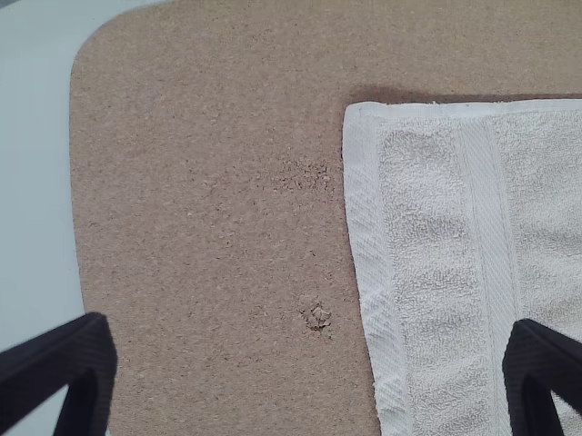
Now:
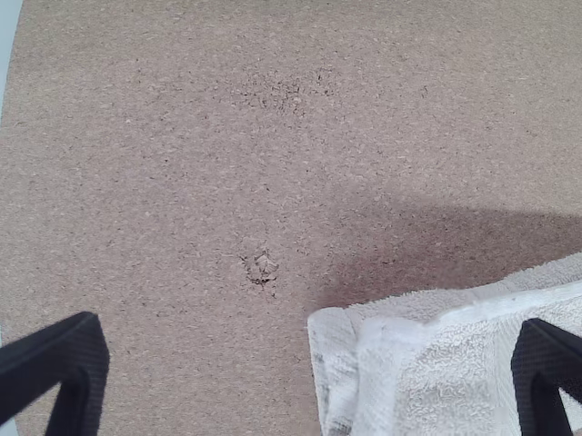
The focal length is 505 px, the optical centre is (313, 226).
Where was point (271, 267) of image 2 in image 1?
[325, 315]
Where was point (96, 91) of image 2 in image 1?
[157, 191]
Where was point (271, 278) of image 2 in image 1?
[326, 324]
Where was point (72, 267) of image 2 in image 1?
[161, 337]
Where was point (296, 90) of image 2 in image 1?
[324, 170]
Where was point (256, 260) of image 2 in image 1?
[312, 311]
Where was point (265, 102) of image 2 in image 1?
[300, 184]
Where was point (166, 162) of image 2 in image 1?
[228, 244]
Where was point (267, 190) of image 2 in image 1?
[313, 255]
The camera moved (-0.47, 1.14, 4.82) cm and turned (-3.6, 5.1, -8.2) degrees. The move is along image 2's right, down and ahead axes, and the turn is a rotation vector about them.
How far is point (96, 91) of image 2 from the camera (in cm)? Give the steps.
Match in image 1: (157, 191)
Lens distortion: too large to triangulate
Depth ~ 18.5 cm
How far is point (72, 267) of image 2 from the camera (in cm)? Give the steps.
Match in image 1: (161, 337)
Lens distortion: too large to triangulate
Depth ~ 18.2 cm
